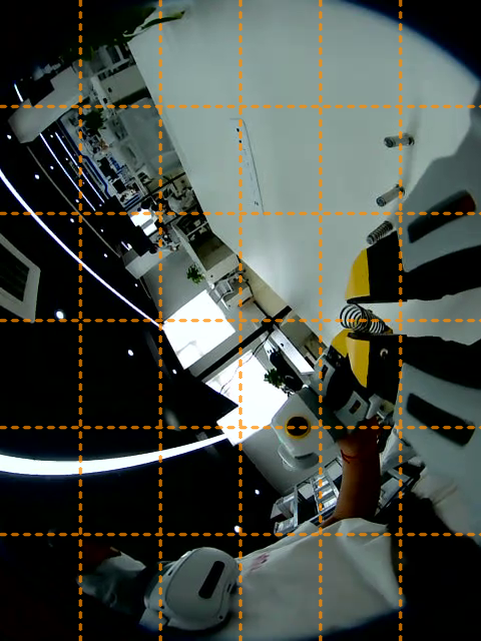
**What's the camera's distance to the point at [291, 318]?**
3.29 m

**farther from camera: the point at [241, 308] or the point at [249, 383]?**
the point at [241, 308]

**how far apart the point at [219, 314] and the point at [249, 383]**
1.89 m

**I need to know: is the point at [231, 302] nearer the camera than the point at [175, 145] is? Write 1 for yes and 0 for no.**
0

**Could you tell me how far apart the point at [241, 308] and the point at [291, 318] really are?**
2.26 m

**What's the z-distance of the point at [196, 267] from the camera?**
4.53 m

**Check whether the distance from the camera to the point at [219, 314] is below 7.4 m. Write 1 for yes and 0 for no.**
1

